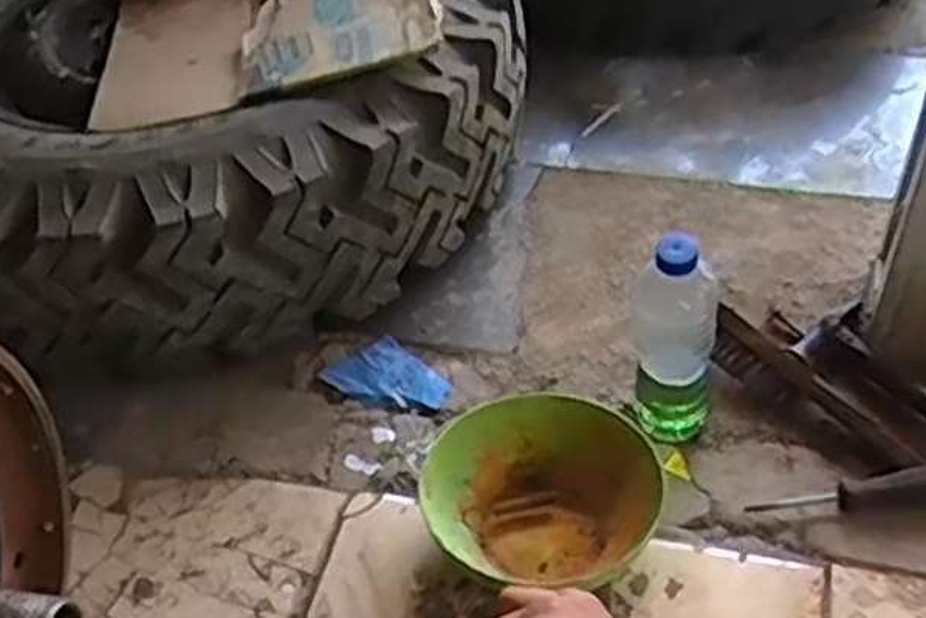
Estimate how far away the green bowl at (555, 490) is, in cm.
91.7
